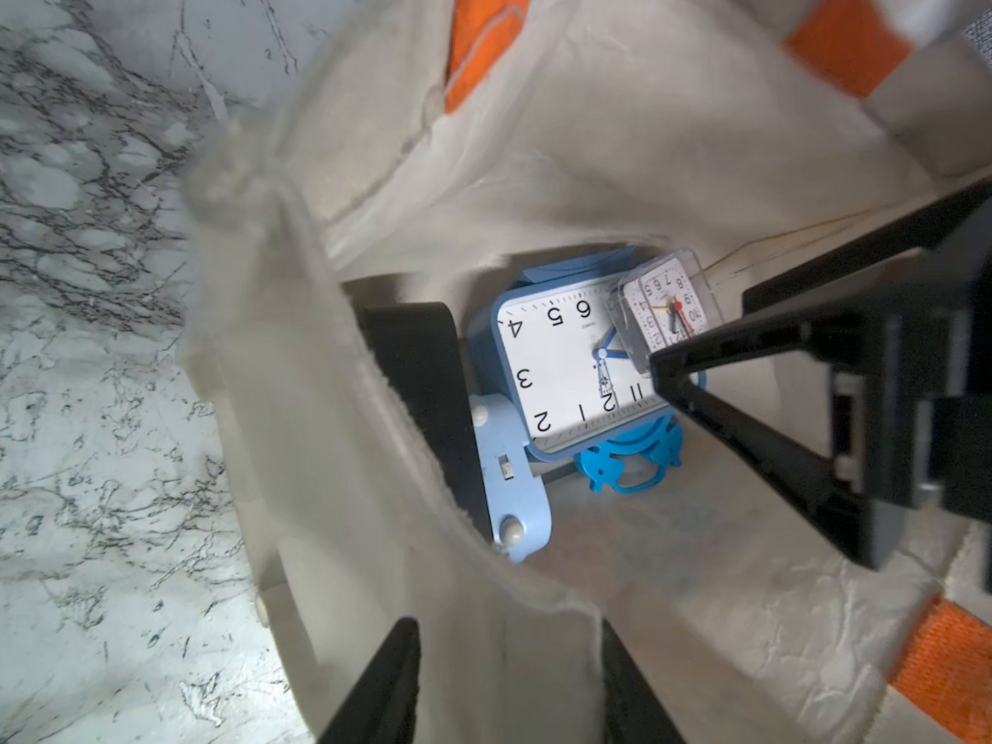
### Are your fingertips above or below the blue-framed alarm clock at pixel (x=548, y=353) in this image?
The fingertips appear below the blue-framed alarm clock at pixel (x=548, y=353) in the image.

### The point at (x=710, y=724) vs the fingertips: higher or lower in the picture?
In the picture, the point at (x=710, y=724) appears lower than the fingertips.

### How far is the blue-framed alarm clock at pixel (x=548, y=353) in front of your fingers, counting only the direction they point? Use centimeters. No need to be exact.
Around 18 cm to go.

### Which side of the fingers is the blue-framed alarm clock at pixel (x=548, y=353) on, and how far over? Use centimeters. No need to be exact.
Best guess: 3 cm right.

